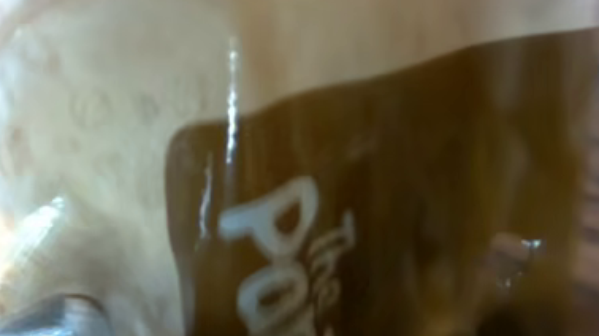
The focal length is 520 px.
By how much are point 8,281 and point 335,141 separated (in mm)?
62

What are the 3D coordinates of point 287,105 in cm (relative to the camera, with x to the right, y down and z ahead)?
(-0.2, -0.9, 7.4)

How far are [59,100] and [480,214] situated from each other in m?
0.067

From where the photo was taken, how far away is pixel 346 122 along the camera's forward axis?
7.4 centimetres

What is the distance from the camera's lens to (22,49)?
7.8 centimetres

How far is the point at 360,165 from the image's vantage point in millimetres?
76

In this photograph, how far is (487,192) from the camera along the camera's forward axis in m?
0.079

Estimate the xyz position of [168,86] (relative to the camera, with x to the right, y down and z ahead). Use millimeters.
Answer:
(-19, -12, 75)

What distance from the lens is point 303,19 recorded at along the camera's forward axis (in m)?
0.072

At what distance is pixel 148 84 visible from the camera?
75 mm

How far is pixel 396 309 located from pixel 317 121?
0.033 meters

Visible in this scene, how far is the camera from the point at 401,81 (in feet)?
0.241

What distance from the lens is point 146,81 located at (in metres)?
0.075

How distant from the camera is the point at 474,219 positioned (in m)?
0.080

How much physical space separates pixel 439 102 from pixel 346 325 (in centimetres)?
3.7

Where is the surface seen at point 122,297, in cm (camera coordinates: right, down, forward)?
(-2.9, 2.1, 8.1)
